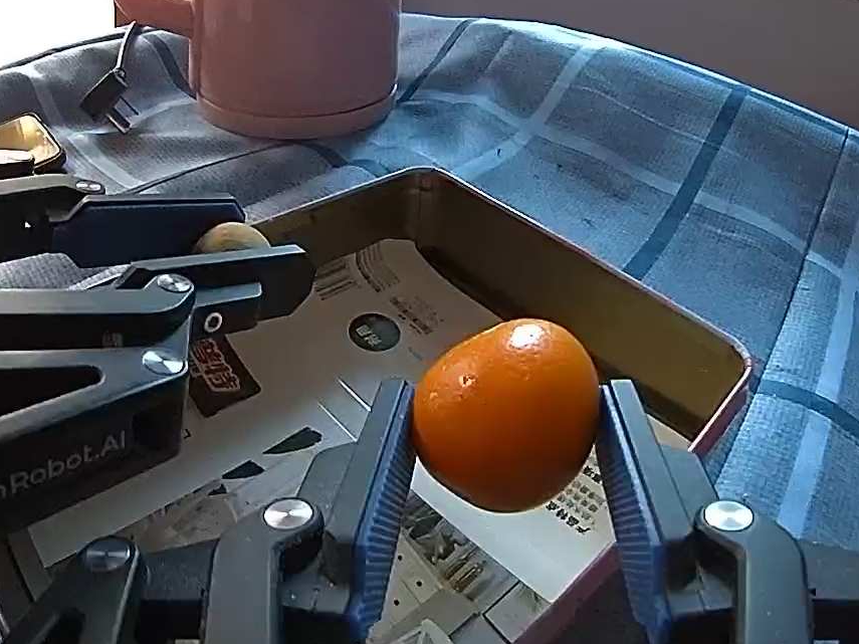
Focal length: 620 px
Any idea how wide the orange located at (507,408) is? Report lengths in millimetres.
36 mm
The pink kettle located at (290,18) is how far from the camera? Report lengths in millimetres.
325 mm
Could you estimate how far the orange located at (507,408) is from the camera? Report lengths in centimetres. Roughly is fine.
10 cm
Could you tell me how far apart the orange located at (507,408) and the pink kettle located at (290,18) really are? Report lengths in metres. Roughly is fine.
0.30 m
